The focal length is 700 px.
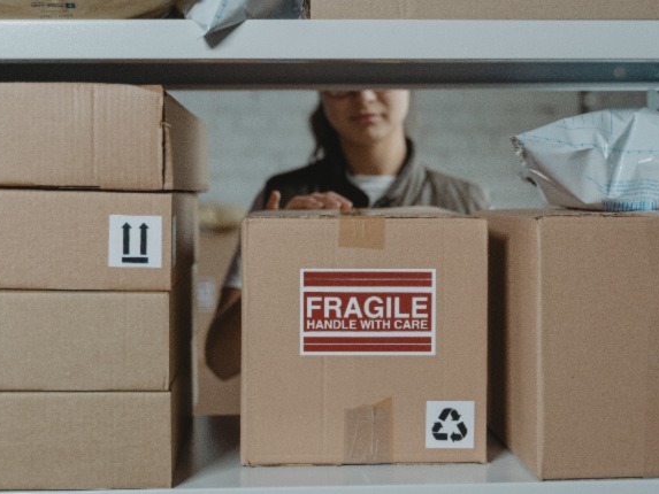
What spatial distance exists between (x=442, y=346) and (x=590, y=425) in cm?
18

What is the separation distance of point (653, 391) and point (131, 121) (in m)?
0.64

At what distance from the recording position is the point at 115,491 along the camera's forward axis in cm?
76

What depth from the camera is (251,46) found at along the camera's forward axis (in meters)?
0.74

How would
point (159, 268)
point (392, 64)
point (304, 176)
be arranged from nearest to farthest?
point (159, 268), point (392, 64), point (304, 176)

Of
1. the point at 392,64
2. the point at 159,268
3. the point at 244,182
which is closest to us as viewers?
the point at 159,268

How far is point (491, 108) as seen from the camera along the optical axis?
12.7ft

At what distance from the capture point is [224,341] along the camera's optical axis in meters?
1.65

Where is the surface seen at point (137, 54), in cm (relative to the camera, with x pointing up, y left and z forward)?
(20, 20, 73)

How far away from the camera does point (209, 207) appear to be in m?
3.41

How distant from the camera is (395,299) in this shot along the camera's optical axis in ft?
2.57

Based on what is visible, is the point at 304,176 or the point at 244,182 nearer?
the point at 304,176

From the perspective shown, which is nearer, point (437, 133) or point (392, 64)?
point (392, 64)

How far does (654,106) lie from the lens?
1110mm

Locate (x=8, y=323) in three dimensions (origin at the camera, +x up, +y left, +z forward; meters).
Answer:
(-0.08, 0.34, 0.75)

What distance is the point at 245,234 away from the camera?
30.6 inches

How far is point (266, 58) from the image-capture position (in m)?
0.74

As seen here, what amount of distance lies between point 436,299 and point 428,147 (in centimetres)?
318

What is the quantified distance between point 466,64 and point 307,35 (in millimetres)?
365

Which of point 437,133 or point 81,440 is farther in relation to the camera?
point 437,133

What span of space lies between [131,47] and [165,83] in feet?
1.23

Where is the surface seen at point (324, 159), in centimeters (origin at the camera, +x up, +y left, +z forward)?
(25, 1, 195)

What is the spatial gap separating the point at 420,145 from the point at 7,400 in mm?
3229
